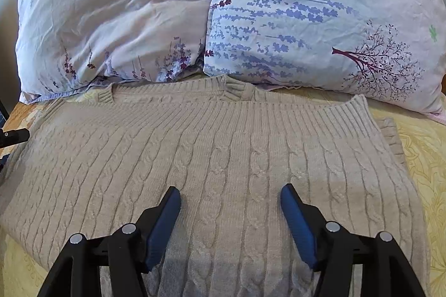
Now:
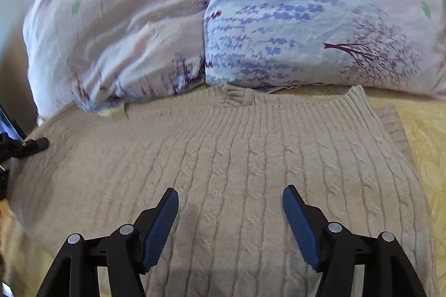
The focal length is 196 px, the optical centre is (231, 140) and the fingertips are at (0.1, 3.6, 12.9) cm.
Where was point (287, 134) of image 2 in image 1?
[291, 136]
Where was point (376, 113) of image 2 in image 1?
[377, 123]
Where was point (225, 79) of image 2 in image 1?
[225, 71]
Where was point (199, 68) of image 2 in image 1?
[197, 56]
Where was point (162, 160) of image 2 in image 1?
[152, 151]
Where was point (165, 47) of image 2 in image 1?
[165, 29]
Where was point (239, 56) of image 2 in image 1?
[244, 49]
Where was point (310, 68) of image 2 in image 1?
[315, 71]
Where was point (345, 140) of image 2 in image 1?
[349, 147]
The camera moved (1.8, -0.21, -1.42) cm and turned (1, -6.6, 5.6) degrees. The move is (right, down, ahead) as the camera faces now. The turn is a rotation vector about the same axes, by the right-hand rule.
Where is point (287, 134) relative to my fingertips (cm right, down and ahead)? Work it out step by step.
Match in image 1: (291, 136)
Lens distortion: small
Corrected for the turn = (291, 136) rotated by (-1, 6.6, -5.6) degrees = (316, 132)
Disparity in x = 316 − 287 = 29 px
Pixels from centre = 316 − 231 = 85 px
Depth = (focal length × move right − pixels from centre × move ahead) ÷ disparity = (196 × 1.8 − 85 × (-1.42)) ÷ 29 = (352.8 − (-120.7)) ÷ 29 = 473.5 ÷ 29 = 16.3 cm
Right of the camera ≈ 4.9 cm
Down from the camera ≈ -0.5 cm
Offset = (right, down, depth) − fingertips = (4.9, -0.5, 16.3) − (0.1, 3.6, 12.9) = (4.8, -4.1, 3.4) cm
If I closed now, would that point be between the fingertips? no
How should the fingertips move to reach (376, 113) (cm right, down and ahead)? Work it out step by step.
Match in image 1: (377, 123)
Lens distortion: too large to triangulate
Estimated depth ≈ 15.3 cm
Right of the camera ≈ 14.3 cm
Down from the camera ≈ -2.7 cm
Offset = (right, down, depth) − fingertips = (14.3, -2.7, 15.3) − (0.1, 3.6, 12.9) = (14.2, -6.3, 2.4) cm
If I closed now, would that point be between the fingertips? no
